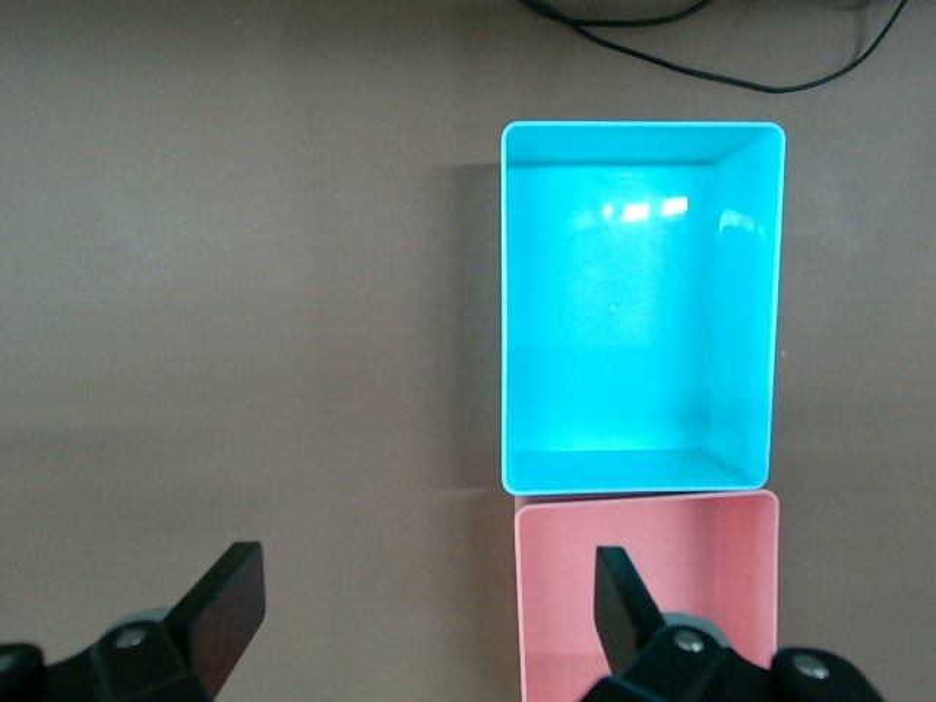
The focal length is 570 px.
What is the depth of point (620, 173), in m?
0.576
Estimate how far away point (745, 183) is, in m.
0.526
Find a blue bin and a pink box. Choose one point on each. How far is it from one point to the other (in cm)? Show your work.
Blue bin: pixel (641, 242), depth ≈ 58.3 cm
Pink box: pixel (704, 549), depth ≈ 61.4 cm
Difference across the image ≈ 33.8 cm
Depth difference = 61.4 - 58.3 = 3.1 cm
Straight-line distance = √(difference across the image² + depth difference²) = √(33.8² + 3.1²) = 33.9 cm
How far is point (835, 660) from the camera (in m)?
0.097
